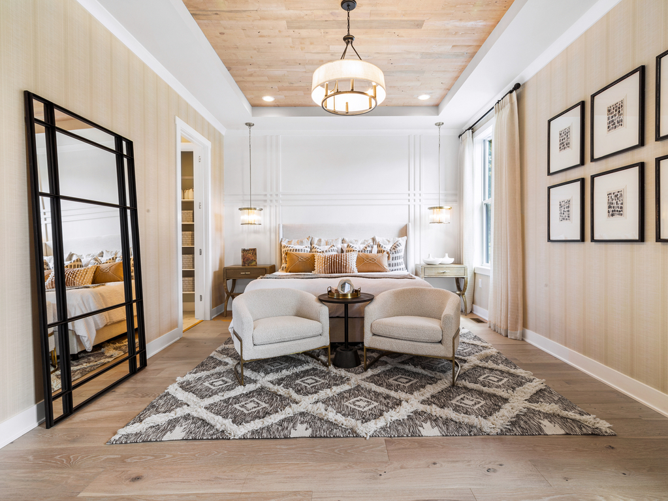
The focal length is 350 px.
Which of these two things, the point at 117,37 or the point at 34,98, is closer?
the point at 34,98

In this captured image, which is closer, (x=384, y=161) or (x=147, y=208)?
(x=147, y=208)

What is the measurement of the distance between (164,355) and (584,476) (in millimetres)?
3406

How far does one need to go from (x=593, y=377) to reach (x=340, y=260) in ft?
9.25

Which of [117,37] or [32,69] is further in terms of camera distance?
[117,37]

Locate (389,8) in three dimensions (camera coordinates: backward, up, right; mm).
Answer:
(-2828, 1973, 457)

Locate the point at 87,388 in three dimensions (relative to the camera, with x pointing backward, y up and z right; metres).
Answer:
(-2.49, -0.97, -1.73)

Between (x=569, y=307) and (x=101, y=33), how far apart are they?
4514 mm

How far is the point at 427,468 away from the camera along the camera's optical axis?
1.70 m

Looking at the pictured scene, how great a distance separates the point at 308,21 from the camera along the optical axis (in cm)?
300

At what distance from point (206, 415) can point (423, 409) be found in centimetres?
138

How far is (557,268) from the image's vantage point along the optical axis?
3.22 meters

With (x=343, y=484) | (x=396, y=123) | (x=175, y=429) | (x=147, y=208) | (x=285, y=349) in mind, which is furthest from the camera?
(x=396, y=123)

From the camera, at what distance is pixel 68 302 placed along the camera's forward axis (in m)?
2.32

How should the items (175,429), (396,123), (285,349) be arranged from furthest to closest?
(396,123) > (285,349) > (175,429)

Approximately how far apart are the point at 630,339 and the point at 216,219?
4971mm

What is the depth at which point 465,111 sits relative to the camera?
477 cm

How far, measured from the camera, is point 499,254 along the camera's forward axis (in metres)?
4.08

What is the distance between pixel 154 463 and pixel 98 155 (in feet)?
7.24

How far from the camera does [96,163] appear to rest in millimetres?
2679

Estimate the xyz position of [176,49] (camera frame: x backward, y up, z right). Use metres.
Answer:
(-3.24, 1.84, -1.44)

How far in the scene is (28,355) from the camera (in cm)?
213

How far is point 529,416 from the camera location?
212 cm
